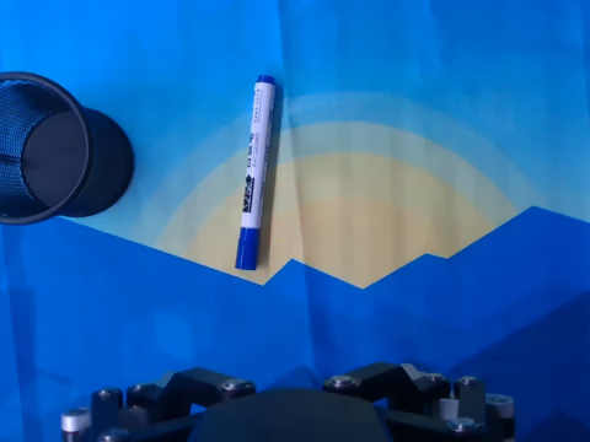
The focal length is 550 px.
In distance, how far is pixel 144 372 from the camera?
0.421 metres

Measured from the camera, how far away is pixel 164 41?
0.420 metres

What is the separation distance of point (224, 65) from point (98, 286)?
0.631ft

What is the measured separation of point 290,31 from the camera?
422 millimetres

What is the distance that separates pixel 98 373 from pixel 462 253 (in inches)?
11.42

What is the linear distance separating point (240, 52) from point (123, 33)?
0.291 ft

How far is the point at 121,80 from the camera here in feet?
1.379

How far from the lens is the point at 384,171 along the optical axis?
1.388 ft

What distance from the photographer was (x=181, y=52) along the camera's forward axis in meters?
0.421

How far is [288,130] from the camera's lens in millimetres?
422

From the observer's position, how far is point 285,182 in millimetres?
422

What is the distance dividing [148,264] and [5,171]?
0.386ft

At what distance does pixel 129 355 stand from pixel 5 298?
10.2cm

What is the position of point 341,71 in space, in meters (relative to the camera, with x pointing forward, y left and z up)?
(0.422, -0.035, 0.114)

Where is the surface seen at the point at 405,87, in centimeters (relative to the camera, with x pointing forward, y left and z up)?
(42.3, -8.4, 10.2)

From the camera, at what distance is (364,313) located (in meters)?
0.423

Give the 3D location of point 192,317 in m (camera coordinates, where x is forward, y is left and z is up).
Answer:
(0.422, 0.078, -0.073)

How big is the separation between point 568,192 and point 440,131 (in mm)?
108
